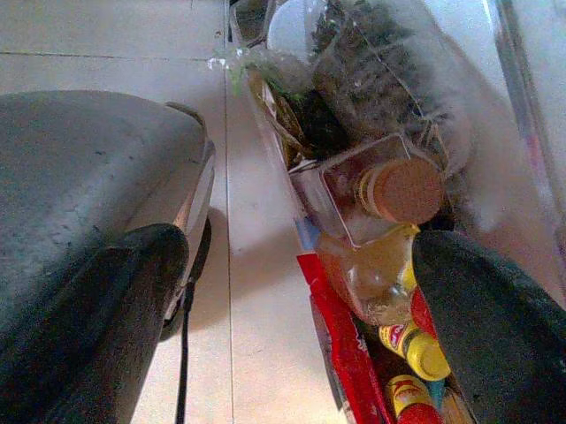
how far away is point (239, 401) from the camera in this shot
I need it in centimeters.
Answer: 62.4 centimeters
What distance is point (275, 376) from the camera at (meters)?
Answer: 0.623 meters
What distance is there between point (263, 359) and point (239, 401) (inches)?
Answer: 3.4 inches
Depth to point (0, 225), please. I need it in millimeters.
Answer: 77 millimeters
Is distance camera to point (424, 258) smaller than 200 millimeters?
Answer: yes
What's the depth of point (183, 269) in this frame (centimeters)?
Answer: 10.0 centimeters
